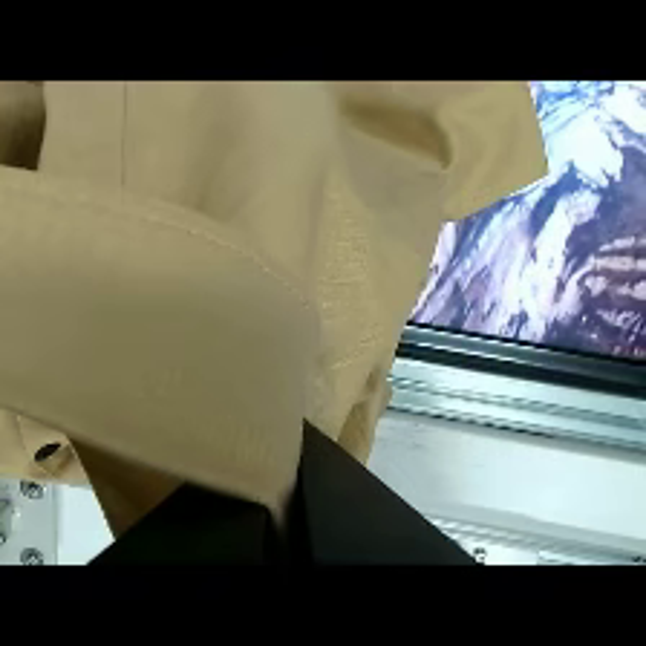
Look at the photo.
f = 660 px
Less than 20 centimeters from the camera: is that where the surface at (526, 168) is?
No.
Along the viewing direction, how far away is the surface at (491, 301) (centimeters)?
44.6
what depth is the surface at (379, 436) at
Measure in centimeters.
49.3
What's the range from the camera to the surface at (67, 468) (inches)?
18.8
